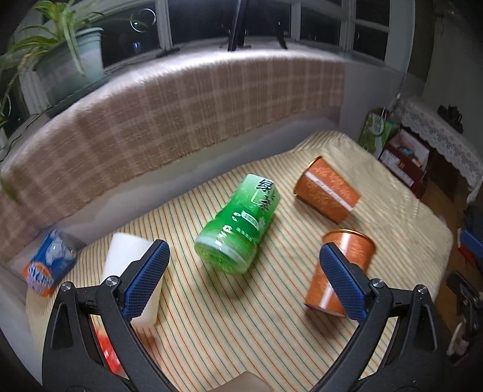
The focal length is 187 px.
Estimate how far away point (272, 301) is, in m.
0.182
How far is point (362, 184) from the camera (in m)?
0.288
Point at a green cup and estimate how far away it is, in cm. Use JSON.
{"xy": [238, 226], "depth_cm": 18.4}
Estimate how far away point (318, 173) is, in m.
0.228
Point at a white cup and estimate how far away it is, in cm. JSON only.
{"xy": [126, 259], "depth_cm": 14.7}
